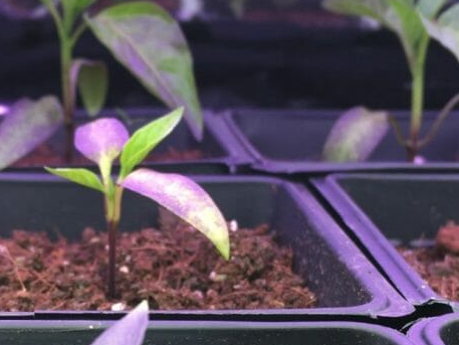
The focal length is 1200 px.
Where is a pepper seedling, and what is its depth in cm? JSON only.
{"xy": [142, 182], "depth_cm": 16.7}
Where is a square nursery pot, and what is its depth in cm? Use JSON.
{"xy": [76, 215], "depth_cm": 21.2}
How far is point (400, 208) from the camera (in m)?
0.216
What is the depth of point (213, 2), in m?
0.258
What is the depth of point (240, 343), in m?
0.155
